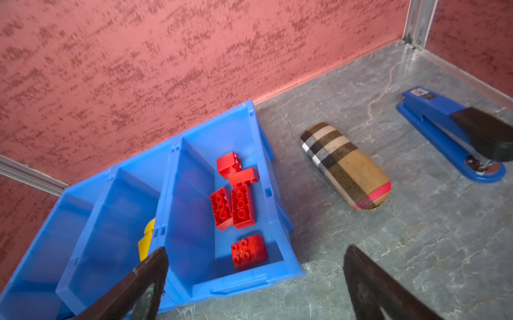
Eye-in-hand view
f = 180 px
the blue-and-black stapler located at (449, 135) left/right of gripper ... right
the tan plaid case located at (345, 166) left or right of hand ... right
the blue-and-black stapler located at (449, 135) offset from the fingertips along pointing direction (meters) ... 0.16
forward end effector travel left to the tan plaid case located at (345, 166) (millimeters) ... 163
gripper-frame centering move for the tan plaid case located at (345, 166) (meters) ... 0.14 right, 0.04 down
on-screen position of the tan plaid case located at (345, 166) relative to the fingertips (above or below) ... above
